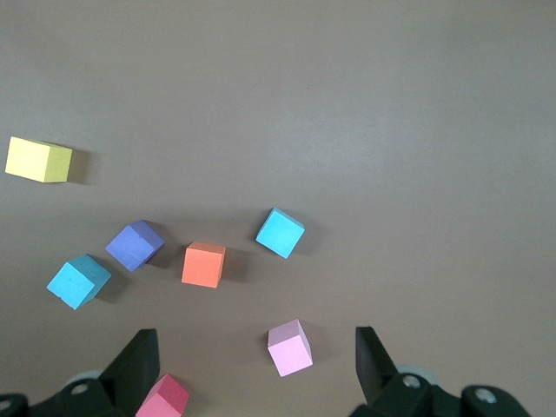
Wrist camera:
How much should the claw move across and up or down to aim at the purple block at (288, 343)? right 3.0 cm, then down 21.6 cm
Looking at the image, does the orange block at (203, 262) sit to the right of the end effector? no
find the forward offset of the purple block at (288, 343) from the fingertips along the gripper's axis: 38.8 cm
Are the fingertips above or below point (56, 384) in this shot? above
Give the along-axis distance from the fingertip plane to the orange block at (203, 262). 38.8 cm
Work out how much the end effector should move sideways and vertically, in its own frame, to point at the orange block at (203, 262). left 11.2 cm, then down 7.3 cm
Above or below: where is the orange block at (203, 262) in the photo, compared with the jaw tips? above
